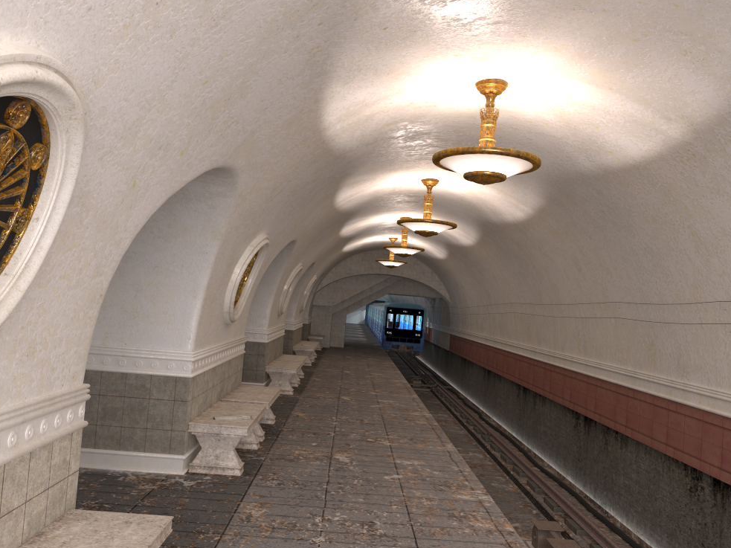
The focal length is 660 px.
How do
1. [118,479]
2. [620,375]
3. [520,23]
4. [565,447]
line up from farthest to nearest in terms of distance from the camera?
[565,447] → [620,375] → [118,479] → [520,23]

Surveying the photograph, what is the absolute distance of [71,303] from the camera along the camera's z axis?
141 inches

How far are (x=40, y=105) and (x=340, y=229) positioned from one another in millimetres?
12436

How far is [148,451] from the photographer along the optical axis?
21.8ft

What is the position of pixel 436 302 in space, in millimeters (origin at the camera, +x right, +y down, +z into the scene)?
(3366, 1368, 31054)

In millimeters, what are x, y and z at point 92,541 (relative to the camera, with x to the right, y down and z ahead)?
(-1417, 1390, 3426)

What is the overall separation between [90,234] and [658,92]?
4.48 meters

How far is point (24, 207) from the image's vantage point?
9.51 ft

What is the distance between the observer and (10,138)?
7.95ft

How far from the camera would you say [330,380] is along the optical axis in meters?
15.6

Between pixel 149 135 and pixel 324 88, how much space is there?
2.00m

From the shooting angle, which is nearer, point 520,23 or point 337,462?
point 520,23

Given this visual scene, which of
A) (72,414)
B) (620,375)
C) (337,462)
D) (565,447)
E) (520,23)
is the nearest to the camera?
(72,414)

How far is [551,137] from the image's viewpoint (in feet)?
24.2

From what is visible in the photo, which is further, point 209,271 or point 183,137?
point 209,271

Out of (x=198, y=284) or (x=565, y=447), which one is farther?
(x=565, y=447)

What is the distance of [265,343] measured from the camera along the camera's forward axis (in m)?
12.7

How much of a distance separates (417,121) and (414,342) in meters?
26.6

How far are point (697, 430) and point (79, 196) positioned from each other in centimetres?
700

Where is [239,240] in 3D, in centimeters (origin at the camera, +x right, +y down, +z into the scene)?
(-139, -37, 729)

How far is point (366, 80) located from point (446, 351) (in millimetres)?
22694

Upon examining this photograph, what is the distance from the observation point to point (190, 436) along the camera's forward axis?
6846mm

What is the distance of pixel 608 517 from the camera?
9.74m
